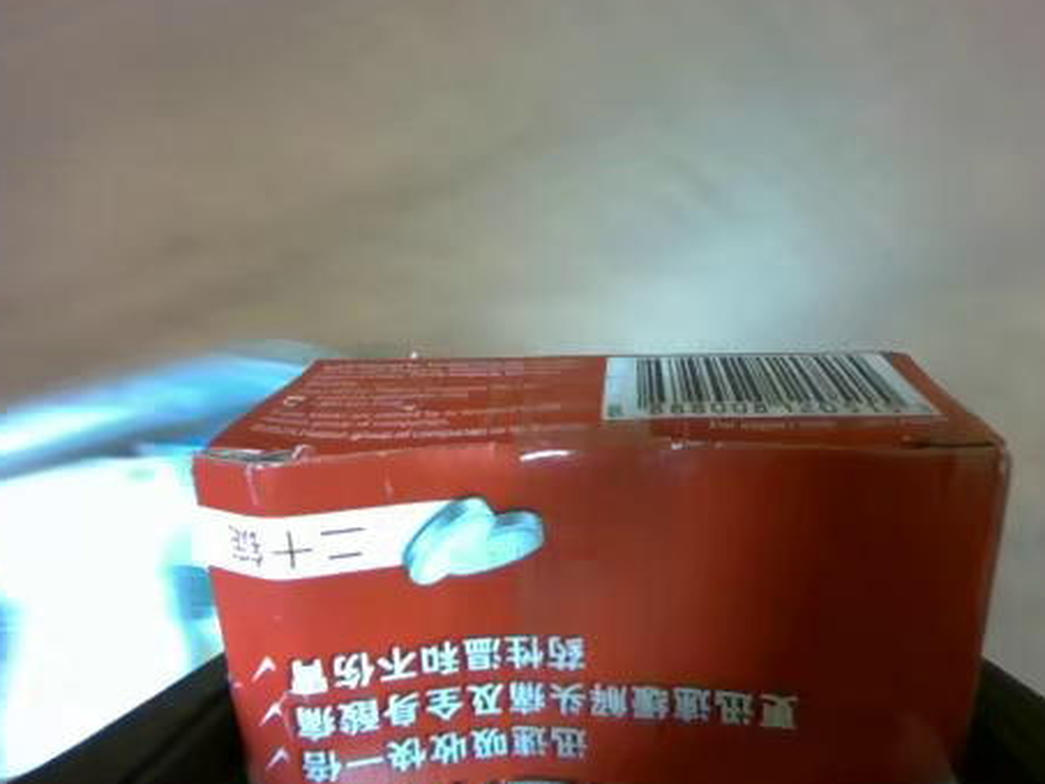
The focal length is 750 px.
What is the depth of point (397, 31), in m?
0.309
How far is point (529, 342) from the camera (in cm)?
29.1
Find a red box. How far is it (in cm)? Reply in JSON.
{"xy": [598, 575], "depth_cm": 6.8}
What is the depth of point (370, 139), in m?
0.310
